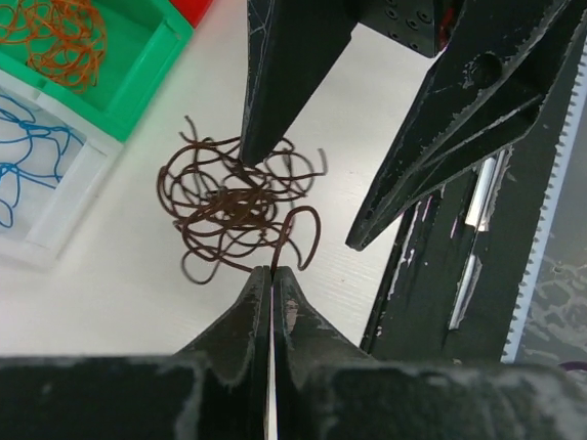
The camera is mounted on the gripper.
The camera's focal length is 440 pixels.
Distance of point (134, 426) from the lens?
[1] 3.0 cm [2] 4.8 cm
[1] 3.0 cm
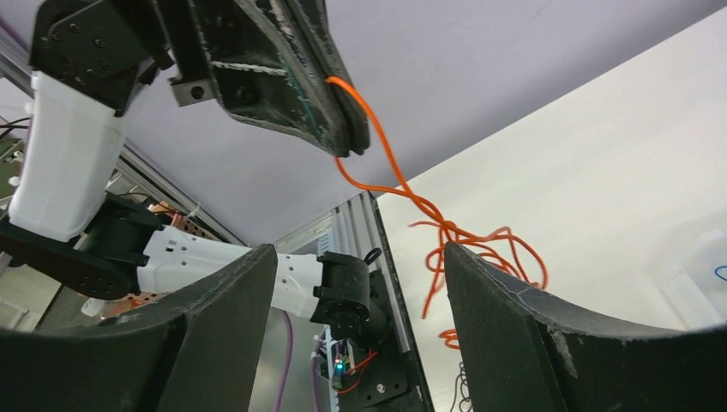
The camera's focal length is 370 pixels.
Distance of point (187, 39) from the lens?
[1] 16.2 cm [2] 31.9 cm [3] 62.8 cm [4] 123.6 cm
[1] 16.2 cm
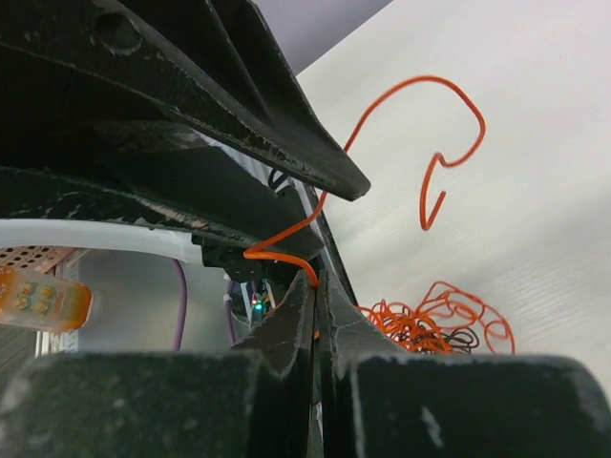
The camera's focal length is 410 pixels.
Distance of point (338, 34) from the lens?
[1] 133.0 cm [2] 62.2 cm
[2] 62.2 cm
